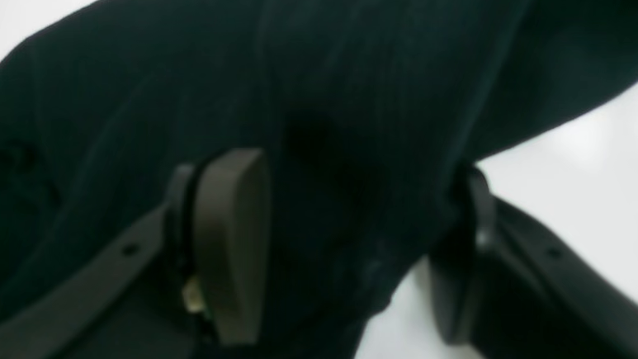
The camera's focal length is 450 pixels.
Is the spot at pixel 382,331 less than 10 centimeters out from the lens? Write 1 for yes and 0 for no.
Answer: 0
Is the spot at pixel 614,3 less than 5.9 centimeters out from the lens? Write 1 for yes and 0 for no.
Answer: 0
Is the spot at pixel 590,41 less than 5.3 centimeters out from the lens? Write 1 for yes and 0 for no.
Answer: 0
